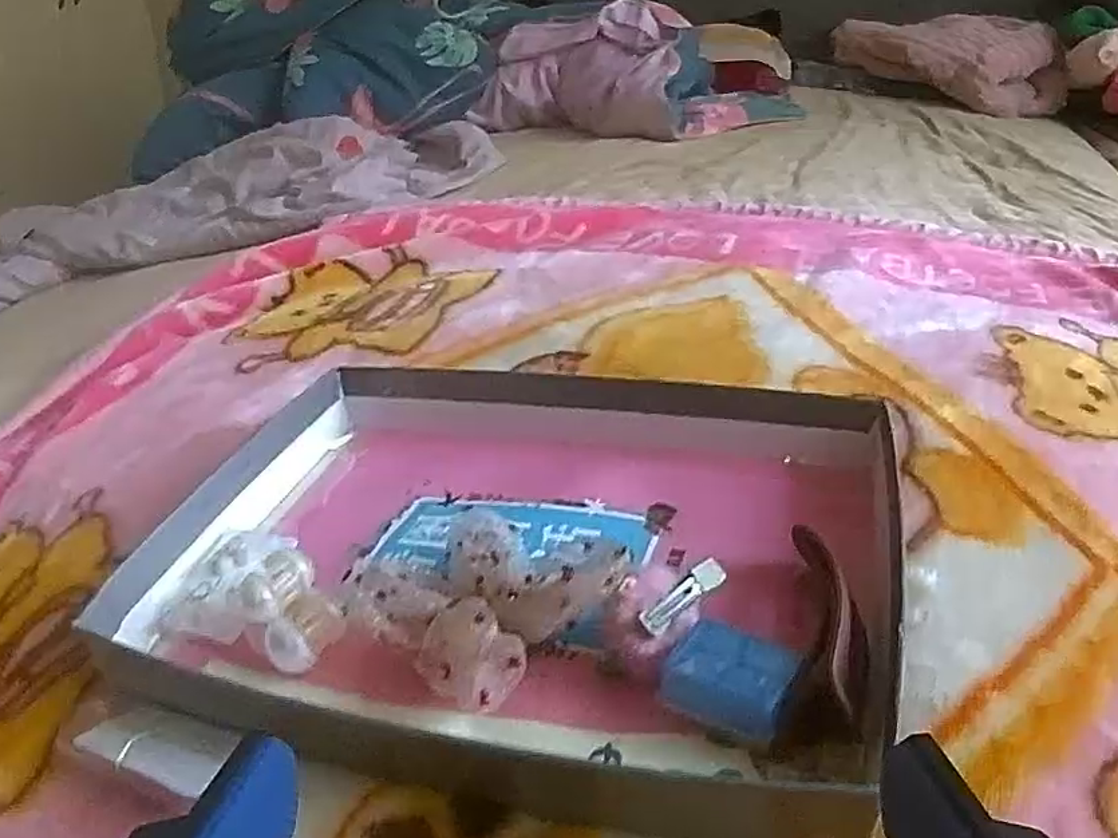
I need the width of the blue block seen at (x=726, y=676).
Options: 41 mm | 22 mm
41 mm
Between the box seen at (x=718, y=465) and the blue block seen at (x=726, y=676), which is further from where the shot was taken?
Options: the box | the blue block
the box
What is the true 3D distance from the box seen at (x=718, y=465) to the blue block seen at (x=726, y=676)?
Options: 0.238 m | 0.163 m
0.163 m
